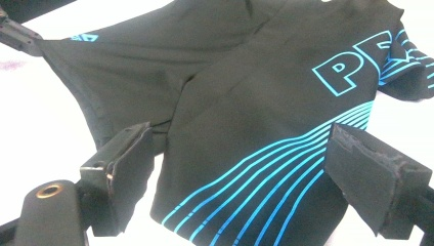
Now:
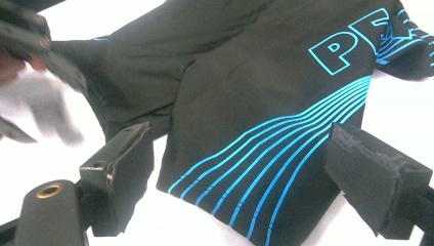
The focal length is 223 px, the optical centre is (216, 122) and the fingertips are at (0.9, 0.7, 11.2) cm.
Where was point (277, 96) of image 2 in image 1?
[280, 117]
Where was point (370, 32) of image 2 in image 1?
[375, 54]
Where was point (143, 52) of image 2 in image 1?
[139, 60]
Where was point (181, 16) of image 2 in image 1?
[181, 23]
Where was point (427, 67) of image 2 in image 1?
[425, 88]
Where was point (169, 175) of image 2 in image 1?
[163, 204]
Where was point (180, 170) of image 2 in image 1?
[175, 199]
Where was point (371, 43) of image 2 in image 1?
[376, 65]
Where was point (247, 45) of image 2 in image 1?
[249, 60]
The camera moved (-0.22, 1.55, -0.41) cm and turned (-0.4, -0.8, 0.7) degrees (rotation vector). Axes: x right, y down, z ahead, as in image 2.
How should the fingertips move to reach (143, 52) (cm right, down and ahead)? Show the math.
Same point in image 1: (139, 60)
Lens distortion: small
Without the rotation = (139, 60) rotated by (0.4, 0.8, -0.7) degrees = (142, 60)
Disparity in y = 60 - 52 = 8 px, too small to triangulate
Estimated depth ≈ 25.9 cm
Right of the camera = (x - centre x) * depth / focal length = (143 - 216) * 25.9 / 223 = -8.5 cm
Down from the camera = (y - centre y) * depth / focal length = (52 - 122) * 25.9 / 223 = -8.1 cm
Offset = (right, down, depth) - fingertips = (-8.5, -8.1, 25.9) - (0.9, 0.7, 11.2) = (-9.4, -8.8, 14.7) cm
Between the fingers? no
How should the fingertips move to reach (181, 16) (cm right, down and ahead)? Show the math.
Same point in image 1: (181, 23)
Lens distortion: small
Without the rotation = (181, 23) rotated by (0.4, 0.8, -0.7) degrees = (183, 22)
Disparity in y = 22 - 16 = 6 px, too small to triangulate
Estimated depth ≈ 27.7 cm
Right of the camera = (x - centre x) * depth / focal length = (181 - 216) * 27.7 / 223 = -4.3 cm
Down from the camera = (y - centre y) * depth / focal length = (16 - 122) * 27.7 / 223 = -13.2 cm
Offset = (right, down, depth) - fingertips = (-4.3, -13.2, 27.7) - (0.9, 0.7, 11.2) = (-5.2, -13.9, 16.5) cm
Between the fingers? no
